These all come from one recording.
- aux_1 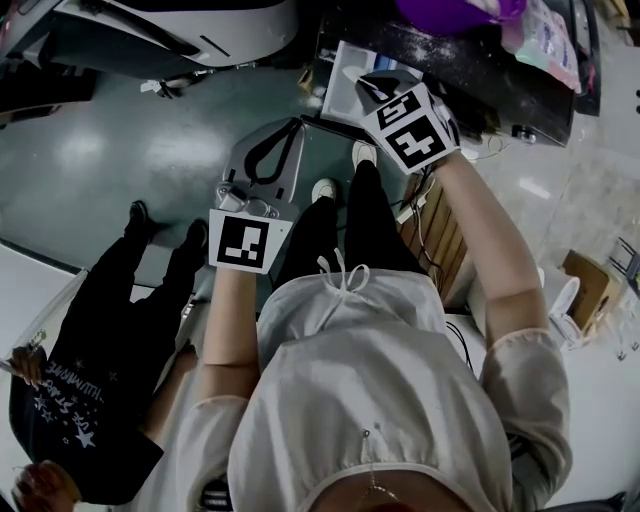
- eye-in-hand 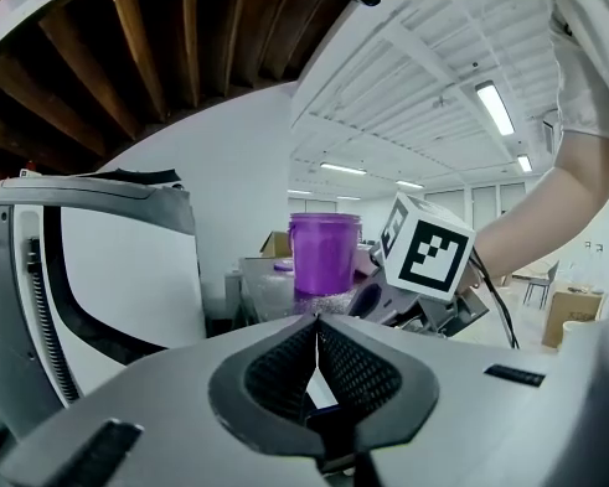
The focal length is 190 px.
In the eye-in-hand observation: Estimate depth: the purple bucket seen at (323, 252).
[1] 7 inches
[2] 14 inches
2
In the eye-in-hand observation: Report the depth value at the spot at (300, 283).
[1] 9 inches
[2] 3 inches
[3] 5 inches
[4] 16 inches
4
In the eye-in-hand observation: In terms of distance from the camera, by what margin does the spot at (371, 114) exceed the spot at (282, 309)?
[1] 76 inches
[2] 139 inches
1
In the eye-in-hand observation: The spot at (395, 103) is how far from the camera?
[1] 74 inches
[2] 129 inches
1
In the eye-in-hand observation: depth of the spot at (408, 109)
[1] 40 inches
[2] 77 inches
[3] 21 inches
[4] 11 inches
2
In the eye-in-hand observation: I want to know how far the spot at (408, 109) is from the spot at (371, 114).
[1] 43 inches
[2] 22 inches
2
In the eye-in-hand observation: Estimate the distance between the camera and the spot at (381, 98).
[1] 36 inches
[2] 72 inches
2
